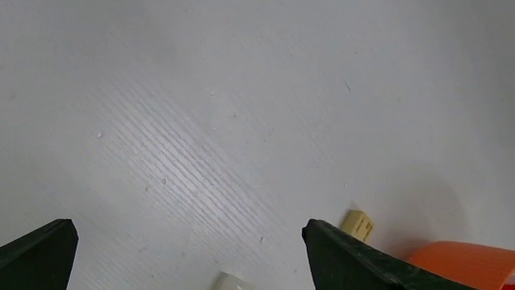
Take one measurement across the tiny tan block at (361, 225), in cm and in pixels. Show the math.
True span ≈ 2.4 cm
Edges: (344, 217), (371, 230)
Span in the image = √((371 - 344)² + (230 - 217)²) = 30 px
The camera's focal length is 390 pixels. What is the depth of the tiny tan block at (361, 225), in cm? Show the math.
Depth = focal length · true span / span in the image = 390 · 2.4 / 30 = 31.2 cm
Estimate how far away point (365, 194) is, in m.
0.336
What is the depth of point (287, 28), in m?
0.284
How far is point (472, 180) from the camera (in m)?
0.415
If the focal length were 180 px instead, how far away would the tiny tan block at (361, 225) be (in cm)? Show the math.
Depth = focal length · true span / span in the image = 180 · 2.4 / 30 = 14.4 cm
